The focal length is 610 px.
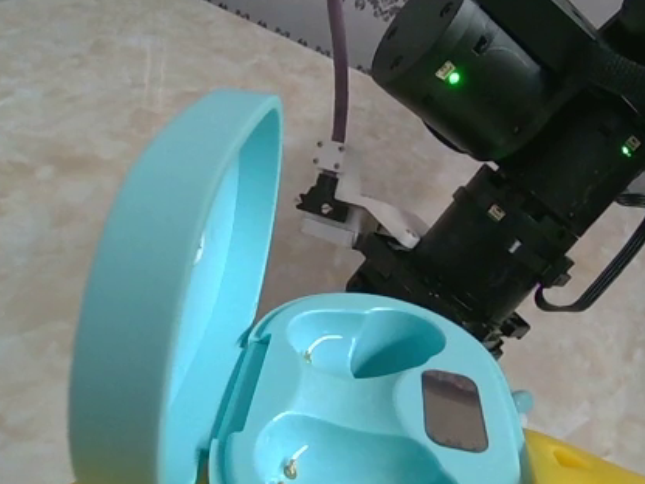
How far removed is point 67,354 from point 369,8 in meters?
0.55

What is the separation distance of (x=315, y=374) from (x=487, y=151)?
183 millimetres

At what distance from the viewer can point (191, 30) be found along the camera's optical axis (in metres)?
0.67

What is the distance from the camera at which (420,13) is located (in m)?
0.24

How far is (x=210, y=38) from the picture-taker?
0.66m

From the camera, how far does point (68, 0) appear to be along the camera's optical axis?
2.137ft

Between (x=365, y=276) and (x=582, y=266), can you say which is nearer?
(x=365, y=276)

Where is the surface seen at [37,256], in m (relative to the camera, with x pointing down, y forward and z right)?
(0.009, 0.390, -0.176)

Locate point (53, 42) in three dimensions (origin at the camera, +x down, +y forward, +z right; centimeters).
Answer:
(-18.5, 58.1, -24.8)

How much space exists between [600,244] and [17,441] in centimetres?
48.0

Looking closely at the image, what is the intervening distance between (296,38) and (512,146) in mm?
601

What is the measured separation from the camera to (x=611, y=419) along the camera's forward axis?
394 mm

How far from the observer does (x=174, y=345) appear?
0.06 m

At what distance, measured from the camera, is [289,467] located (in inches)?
2.89

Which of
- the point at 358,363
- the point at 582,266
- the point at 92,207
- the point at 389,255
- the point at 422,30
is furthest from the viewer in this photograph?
the point at 582,266

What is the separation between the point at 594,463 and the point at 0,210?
419 millimetres

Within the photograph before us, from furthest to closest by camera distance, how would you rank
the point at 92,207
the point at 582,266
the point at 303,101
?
the point at 303,101 → the point at 582,266 → the point at 92,207

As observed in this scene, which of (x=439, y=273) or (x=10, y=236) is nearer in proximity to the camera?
(x=439, y=273)

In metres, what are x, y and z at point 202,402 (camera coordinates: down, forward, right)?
(0.020, 0.078, -0.015)

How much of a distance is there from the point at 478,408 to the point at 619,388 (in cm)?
39.3

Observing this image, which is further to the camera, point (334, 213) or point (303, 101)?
point (303, 101)

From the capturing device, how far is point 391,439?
0.247ft

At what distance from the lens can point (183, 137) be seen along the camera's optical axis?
0.220 ft
